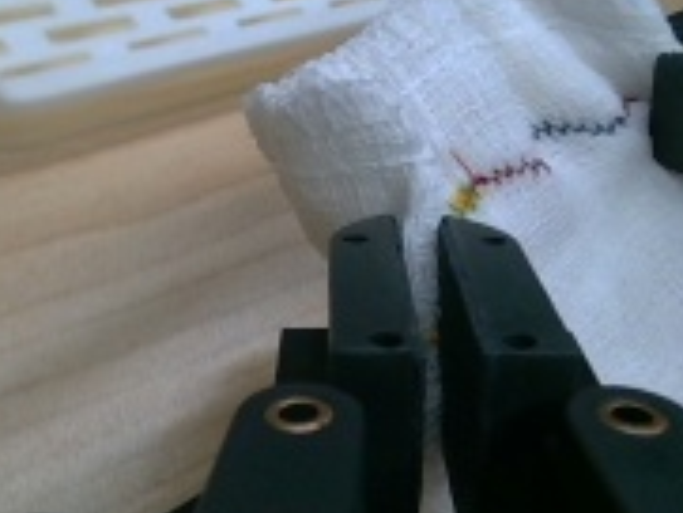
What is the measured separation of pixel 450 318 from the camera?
92 millimetres

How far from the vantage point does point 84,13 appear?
0.639 ft

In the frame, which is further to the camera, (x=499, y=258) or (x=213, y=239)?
(x=213, y=239)

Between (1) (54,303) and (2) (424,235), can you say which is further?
(1) (54,303)

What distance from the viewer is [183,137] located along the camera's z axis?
19.8cm

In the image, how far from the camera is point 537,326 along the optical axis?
80 mm

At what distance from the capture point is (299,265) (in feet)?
0.610

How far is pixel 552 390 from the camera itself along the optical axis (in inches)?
3.03

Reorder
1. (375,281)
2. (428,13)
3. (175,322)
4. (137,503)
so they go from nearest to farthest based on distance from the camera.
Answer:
(375,281)
(428,13)
(137,503)
(175,322)

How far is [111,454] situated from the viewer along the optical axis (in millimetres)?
145

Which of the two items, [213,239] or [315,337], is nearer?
[315,337]

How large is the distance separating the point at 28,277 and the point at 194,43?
72 millimetres

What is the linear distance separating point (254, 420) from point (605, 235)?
8.4 cm

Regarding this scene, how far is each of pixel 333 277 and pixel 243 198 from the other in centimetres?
10.6

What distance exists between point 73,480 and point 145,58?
0.320 ft

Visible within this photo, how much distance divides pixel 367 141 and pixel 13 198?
99 mm

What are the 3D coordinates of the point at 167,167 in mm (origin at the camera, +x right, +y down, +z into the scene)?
(-40, -21, 190)

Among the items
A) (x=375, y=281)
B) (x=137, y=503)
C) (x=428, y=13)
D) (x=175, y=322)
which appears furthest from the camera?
(x=175, y=322)

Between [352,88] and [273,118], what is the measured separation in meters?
0.014

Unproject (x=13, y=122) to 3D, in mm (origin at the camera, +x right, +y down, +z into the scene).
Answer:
(-69, -28, 172)

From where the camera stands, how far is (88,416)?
0.148 m

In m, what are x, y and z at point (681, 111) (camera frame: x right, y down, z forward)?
(0.058, -0.025, 0.139)

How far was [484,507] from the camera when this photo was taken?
0.266 feet
